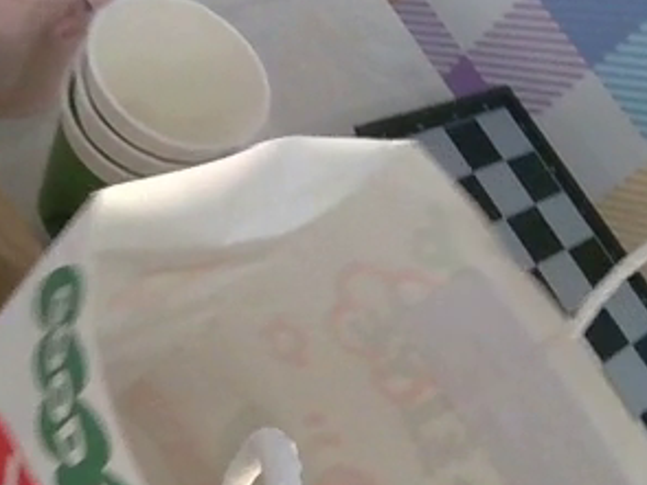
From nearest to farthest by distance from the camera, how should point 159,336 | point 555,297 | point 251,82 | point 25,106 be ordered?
1. point 159,336
2. point 251,82
3. point 25,106
4. point 555,297

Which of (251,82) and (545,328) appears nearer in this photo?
(545,328)

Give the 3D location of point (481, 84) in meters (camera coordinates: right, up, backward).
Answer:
(0.143, 0.145, -0.792)

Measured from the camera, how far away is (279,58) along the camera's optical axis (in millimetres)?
642

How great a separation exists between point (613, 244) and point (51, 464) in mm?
561

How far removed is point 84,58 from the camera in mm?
367

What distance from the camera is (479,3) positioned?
0.77 m

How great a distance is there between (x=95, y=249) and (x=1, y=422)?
5.1 centimetres

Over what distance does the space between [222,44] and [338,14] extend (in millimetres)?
316

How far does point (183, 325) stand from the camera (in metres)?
0.25

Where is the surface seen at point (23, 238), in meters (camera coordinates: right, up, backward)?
(-0.132, 0.002, -0.373)

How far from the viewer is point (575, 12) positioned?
710mm

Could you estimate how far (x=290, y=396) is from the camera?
0.841 ft

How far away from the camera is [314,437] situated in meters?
0.26

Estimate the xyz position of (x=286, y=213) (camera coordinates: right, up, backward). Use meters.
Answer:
(-0.011, 0.008, -0.239)

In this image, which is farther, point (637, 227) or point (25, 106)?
point (637, 227)

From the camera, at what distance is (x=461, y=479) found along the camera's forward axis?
254 millimetres

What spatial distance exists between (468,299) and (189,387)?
0.279ft

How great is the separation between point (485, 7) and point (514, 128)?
0.15 m

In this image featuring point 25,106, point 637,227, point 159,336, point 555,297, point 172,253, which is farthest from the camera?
point 637,227

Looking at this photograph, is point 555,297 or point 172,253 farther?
point 555,297

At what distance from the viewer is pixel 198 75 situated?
40.1 cm

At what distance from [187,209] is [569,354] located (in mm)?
118
